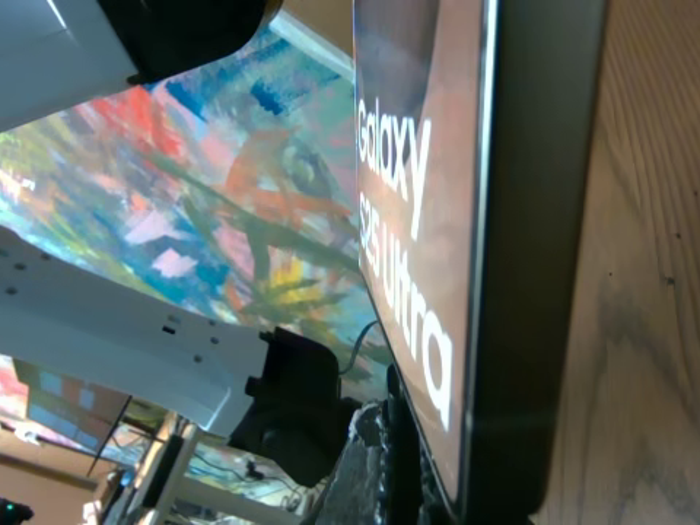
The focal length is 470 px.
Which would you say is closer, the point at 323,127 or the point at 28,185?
the point at 323,127

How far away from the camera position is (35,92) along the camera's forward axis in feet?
0.69

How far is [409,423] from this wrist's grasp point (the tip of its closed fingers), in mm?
16

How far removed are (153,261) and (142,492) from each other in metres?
0.61

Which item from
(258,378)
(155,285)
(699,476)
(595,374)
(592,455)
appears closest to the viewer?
(699,476)

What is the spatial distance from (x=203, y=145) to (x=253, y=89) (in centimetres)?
18.3

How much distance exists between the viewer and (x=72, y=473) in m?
3.40

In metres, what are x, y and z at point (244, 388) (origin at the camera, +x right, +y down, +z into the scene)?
(-0.071, 0.086, 0.329)

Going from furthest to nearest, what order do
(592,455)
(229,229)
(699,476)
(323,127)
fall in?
1. (229,229)
2. (323,127)
3. (592,455)
4. (699,476)

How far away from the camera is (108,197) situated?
115.3cm

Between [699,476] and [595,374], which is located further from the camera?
[595,374]

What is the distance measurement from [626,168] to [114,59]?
1.139 ft

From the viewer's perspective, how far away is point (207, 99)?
0.88m

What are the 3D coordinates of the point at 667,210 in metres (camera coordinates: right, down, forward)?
(0.213, -0.035, 0.298)

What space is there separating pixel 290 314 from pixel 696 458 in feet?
3.97

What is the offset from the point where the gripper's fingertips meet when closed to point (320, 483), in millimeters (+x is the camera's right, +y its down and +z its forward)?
(-30, 132, 265)

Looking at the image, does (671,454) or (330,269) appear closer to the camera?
(671,454)

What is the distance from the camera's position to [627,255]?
31.1 centimetres

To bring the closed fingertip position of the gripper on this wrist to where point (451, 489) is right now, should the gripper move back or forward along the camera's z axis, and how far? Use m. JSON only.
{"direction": "back", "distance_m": 0.036}

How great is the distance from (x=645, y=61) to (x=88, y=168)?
3.580 feet

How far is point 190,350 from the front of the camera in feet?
1.06

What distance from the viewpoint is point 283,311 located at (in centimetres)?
137.3

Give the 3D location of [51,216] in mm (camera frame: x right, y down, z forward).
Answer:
(-756, -118, 1271)

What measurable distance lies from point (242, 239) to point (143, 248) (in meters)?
0.30

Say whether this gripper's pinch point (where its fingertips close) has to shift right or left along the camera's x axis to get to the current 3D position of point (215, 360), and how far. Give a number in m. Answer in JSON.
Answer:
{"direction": "left", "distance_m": 0.098}

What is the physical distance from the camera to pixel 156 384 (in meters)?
0.31

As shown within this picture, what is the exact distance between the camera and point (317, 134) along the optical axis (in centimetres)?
88.5
